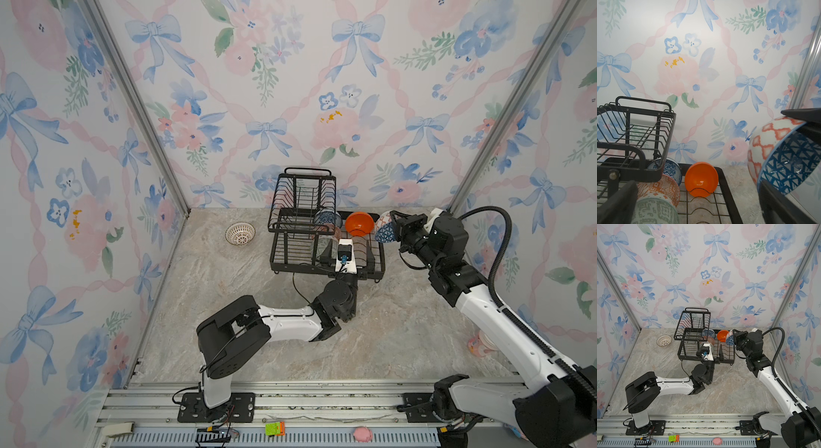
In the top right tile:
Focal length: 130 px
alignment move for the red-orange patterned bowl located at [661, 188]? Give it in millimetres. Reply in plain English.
Move 90 millimeters to the left and 209 millimeters down to align with the red-orange patterned bowl located at [661, 188].
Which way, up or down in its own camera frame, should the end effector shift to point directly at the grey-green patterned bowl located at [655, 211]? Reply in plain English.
That's a move down.
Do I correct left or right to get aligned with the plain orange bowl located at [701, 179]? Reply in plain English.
My answer: right.
